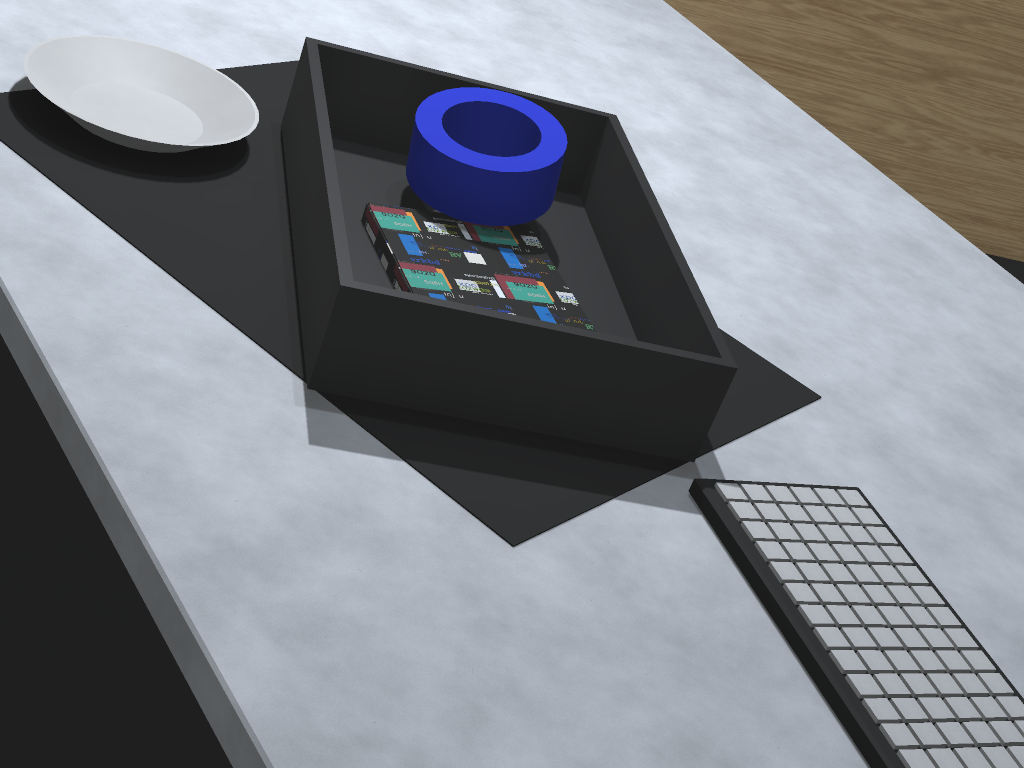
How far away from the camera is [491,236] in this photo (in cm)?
125.9

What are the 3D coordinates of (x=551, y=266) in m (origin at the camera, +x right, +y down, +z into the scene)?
(0.029, -0.086, 1.250)

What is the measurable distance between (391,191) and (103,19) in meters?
0.31

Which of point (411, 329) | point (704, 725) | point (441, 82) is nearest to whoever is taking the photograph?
point (704, 725)

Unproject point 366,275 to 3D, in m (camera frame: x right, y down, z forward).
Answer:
(-0.100, -0.075, 1.180)

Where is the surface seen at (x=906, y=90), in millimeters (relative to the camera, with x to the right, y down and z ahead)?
(933, -694, 4047)

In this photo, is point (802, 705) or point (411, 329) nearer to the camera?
point (802, 705)

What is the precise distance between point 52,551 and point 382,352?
4.450 feet

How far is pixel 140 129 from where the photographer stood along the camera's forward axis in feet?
4.11

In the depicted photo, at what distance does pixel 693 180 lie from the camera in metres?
1.54

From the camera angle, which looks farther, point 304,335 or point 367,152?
point 367,152

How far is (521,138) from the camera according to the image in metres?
1.31

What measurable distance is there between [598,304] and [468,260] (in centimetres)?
10.9

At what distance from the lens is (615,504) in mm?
1046

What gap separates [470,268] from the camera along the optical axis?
120.4 centimetres

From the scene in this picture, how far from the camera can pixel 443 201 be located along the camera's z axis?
126.0 cm

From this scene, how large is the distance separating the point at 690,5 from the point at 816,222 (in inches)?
93.32

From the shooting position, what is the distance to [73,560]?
225.8 cm

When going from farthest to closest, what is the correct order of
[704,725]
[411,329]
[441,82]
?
[441,82] → [411,329] → [704,725]

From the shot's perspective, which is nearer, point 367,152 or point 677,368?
point 677,368

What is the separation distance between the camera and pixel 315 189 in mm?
1146

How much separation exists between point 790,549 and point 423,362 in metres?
0.25

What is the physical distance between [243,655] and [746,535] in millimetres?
348
